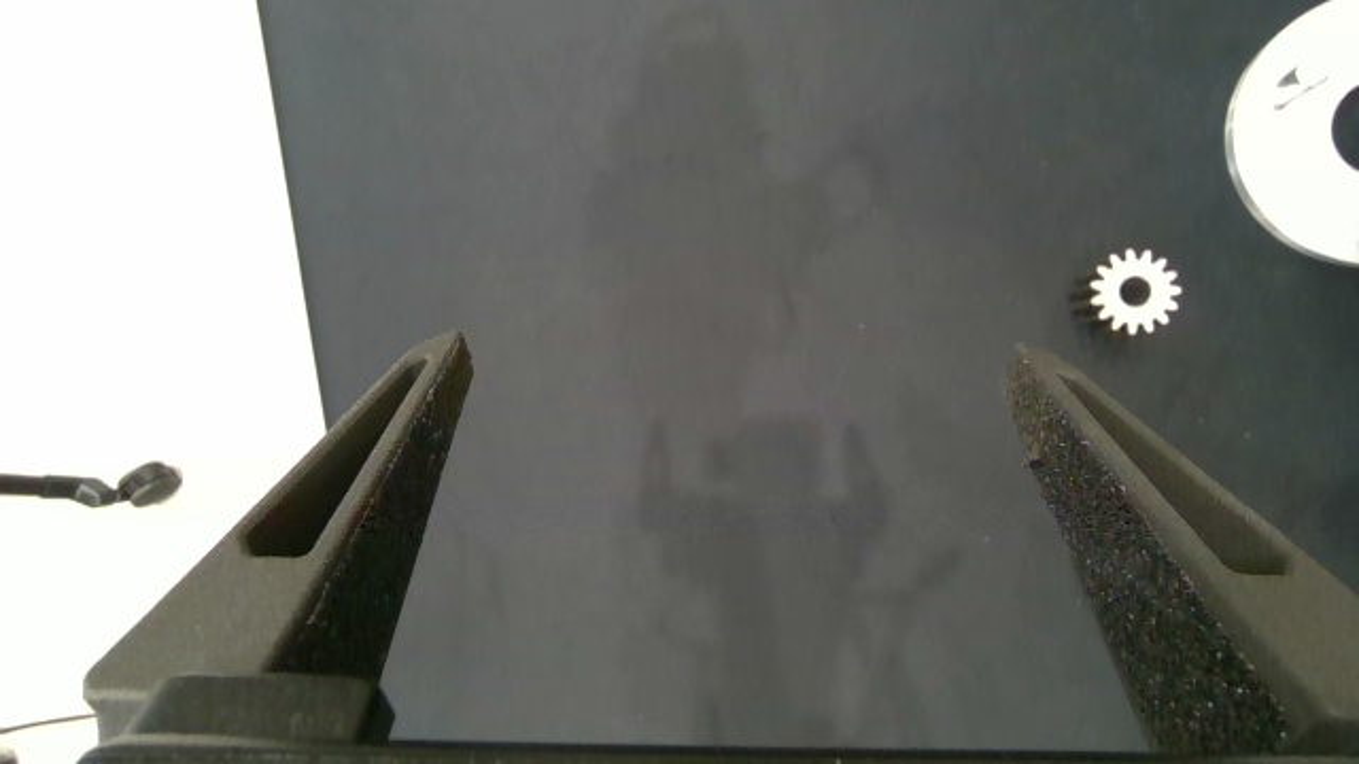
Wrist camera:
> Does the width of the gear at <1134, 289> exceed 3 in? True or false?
false
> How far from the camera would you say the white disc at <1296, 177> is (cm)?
The depth is 35.5 cm.
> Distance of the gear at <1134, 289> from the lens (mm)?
Around 350 mm.
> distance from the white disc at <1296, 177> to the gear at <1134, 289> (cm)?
approx 10.5 cm
